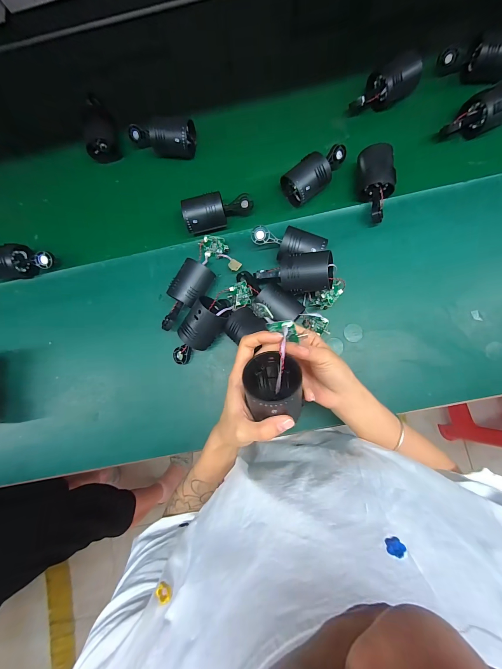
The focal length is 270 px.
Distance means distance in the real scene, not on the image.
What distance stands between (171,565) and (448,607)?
21.6 cm

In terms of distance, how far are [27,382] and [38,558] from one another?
39.7 cm

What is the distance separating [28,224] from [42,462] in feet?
2.885

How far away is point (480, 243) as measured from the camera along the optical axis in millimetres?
443

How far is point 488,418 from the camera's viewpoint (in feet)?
3.759

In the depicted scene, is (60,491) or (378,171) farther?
(60,491)

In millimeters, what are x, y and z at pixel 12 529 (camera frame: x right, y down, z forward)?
(-459, 375, 520)

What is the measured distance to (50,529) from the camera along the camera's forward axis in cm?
58.9

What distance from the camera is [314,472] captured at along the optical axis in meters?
0.290

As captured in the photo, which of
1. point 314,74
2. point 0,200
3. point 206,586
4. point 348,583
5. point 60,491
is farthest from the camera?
point 0,200

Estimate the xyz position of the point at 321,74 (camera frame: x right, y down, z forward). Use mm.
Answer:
(206, -764, 797)

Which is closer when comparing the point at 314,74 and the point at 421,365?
the point at 421,365

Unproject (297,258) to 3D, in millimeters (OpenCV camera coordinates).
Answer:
(63, -103, 369)

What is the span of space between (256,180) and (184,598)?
3.686 ft

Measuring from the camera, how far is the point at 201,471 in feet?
1.102

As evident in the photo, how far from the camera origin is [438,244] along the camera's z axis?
1.469ft

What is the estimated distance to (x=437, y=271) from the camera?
0.438 metres

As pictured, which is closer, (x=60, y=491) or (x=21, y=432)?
(x=21, y=432)

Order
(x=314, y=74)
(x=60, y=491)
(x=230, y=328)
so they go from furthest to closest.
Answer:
1. (x=314, y=74)
2. (x=60, y=491)
3. (x=230, y=328)

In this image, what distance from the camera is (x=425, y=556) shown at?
0.624 feet

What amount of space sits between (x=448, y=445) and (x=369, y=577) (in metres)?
1.251

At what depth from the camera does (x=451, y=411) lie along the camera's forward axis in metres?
0.996

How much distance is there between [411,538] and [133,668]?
20.9cm
